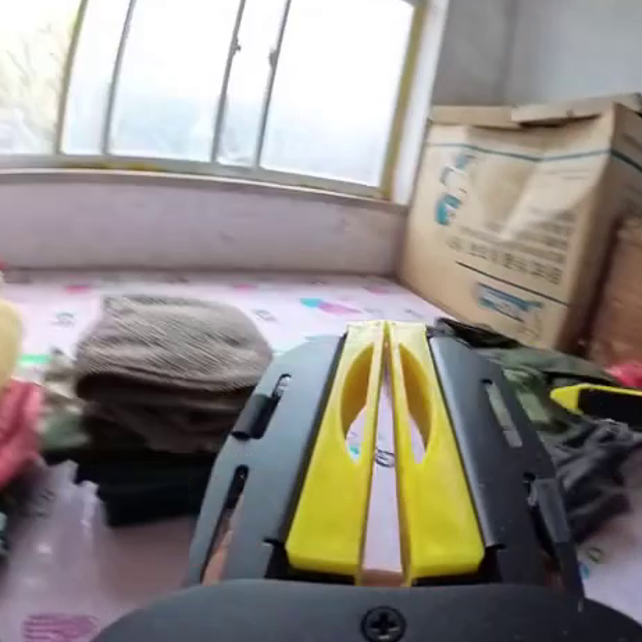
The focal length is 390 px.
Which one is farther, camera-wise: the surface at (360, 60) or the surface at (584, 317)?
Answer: the surface at (360, 60)
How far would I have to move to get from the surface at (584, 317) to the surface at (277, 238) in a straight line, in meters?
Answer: 1.51 metres
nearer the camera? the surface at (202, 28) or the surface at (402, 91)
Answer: the surface at (202, 28)
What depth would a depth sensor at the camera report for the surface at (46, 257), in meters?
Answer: 1.73 metres
